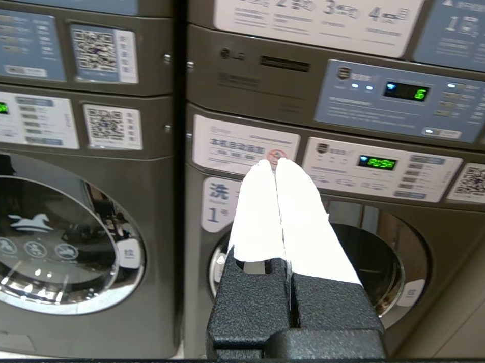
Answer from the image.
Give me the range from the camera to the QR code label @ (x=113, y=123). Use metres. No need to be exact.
About 0.62 m from the camera.
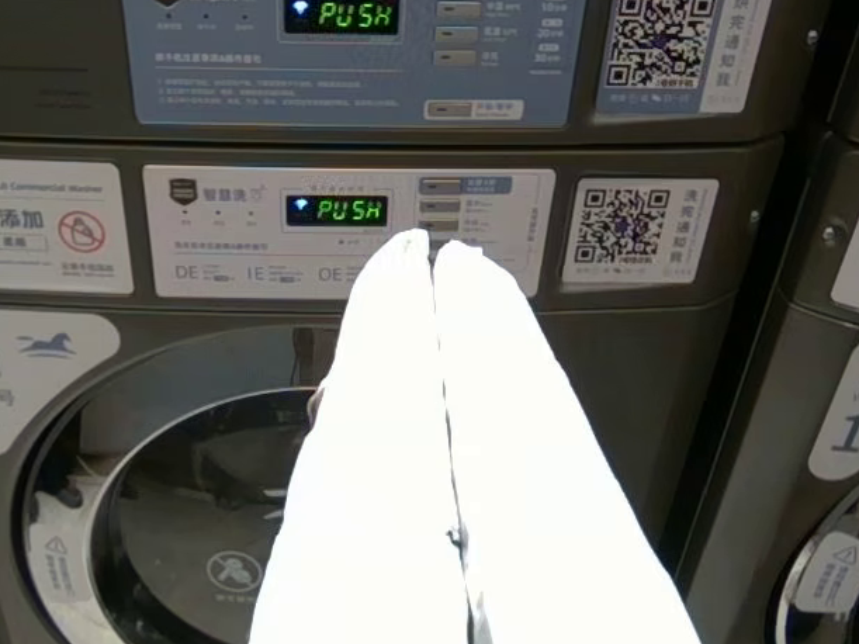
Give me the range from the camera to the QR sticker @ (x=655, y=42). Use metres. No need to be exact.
About 0.59 m from the camera.
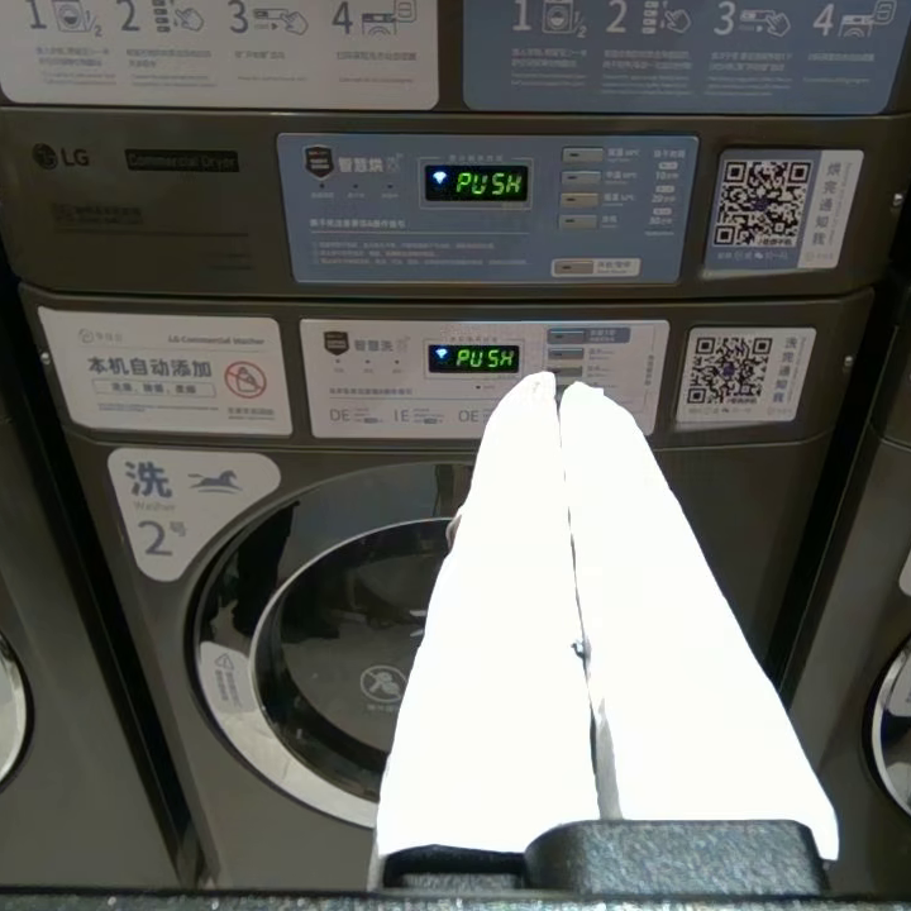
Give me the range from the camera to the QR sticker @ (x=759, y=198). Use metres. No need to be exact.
About 0.59 m from the camera.
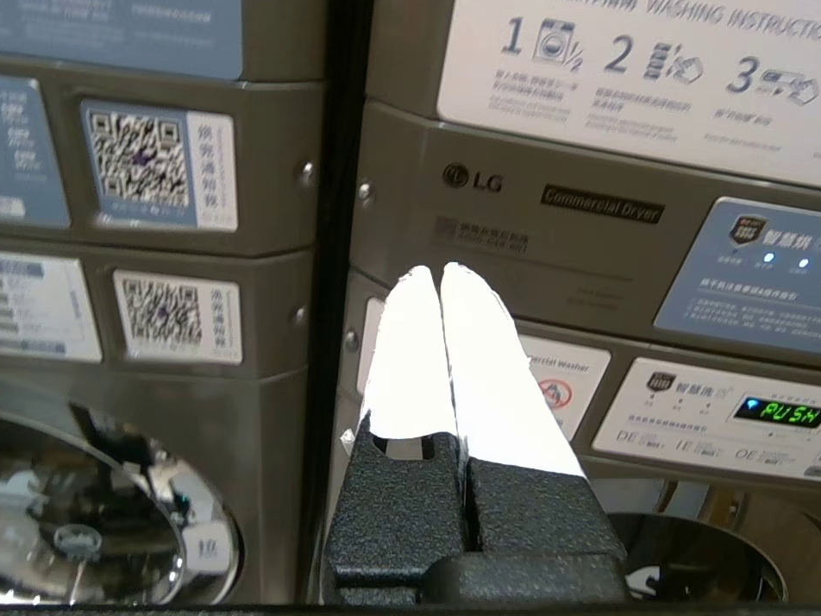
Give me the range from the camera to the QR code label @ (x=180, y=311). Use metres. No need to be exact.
About 0.46 m from the camera.
